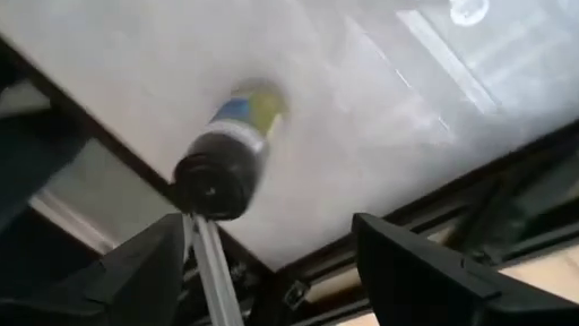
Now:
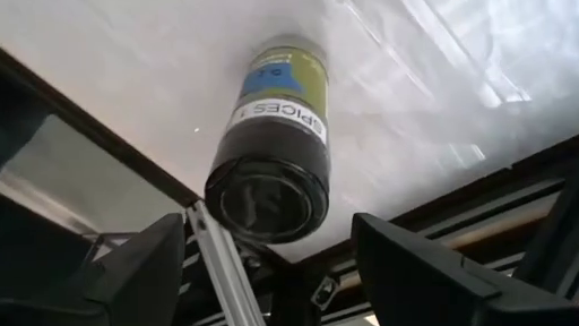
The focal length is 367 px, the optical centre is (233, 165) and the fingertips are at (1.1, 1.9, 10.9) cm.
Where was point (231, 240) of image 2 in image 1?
[219, 245]
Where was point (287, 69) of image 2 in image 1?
[245, 102]
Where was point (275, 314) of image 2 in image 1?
[253, 312]
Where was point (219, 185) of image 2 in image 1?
[178, 173]
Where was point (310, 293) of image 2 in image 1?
[282, 294]
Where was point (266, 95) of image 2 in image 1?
[225, 118]
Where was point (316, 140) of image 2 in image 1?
[248, 149]
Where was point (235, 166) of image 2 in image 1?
[189, 161]
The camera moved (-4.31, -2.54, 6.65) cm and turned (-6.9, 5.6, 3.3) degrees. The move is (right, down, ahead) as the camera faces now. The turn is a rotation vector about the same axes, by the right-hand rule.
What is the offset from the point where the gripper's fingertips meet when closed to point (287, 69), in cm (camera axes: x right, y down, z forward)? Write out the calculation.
Same point in image 1: (245, 102)
Lens distortion: small
Without the rotation = (245, 102) rotated by (6.9, -5.6, -3.3) degrees = (204, 56)
Disparity in x = 204 - 287 = -83 px
Pixels from centre = 204 - 233 = -29 px
Depth = (focal length · move right - pixels from centre · move ahead) / disparity = (367 · (-4.31) - (-29) · 6.65) / (-83) = (-1581.77 - (-192.85)) / (-83) = -1388.92 / (-83) = 16.7 cm
Right of the camera = (x - centre x) · depth / focal length = (287 - 233) · 16.7 / 367 = 2.5 cm
Down from the camera = (y - centre y) · depth / focal length = (69 - 165) · 16.7 / 367 = -4.4 cm
Offset = (right, down, depth) - fingertips = (2.5, -4.4, 16.7) - (1.1, 1.9, 10.9) = (1.4, -6.3, 5.8) cm
Between the fingers? no
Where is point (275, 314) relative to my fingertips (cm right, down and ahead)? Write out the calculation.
Same point in image 1: (253, 312)
Lens distortion: small
Without the rotation = (253, 312) rotated by (6.9, -5.6, -3.3) degrees = (224, 262)
Disparity in y = 262 - 314 = -52 px
Pixels from centre = 262 - 165 = 97 px
Depth = (focal length · move down - pixels from centre · move ahead) / disparity = (367 · (-2.54) - 97 · 6.65) / (-52) = (-932.18 - 645.05) / (-52) = -1577.23 / (-52) = 30.3 cm
Right of the camera = (x - centre x) · depth / focal length = (275 - 233) · 30.3 / 367 = 3.5 cm
Down from the camera = (y - centre y) · depth / focal length = (314 - 165) · 30.3 / 367 = 12.3 cm
Offset = (right, down, depth) - fingertips = (3.5, 12.3, 30.3) - (1.1, 1.9, 10.9) = (2.4, 10.4, 19.4) cm
Between the fingers? no
